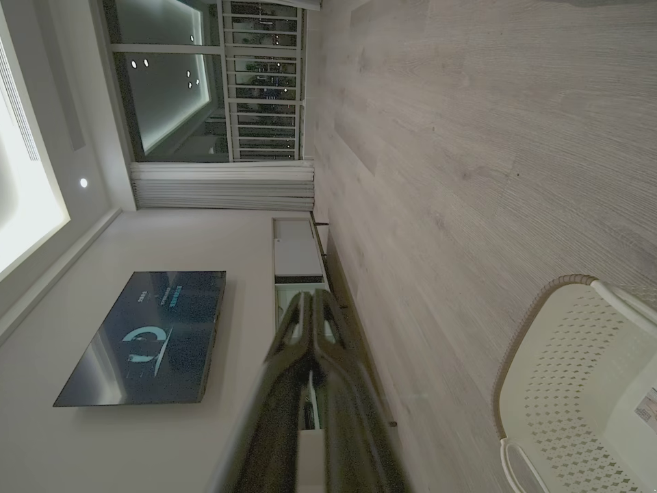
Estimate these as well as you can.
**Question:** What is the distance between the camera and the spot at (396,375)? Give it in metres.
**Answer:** About 1.482 metres.

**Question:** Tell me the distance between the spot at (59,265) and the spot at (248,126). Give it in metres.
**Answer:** About 2.577 metres.

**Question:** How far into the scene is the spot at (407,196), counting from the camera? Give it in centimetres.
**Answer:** About 129.8 centimetres.

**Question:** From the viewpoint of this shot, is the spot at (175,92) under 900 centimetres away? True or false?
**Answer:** True.

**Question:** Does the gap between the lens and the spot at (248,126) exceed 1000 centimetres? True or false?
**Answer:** False.

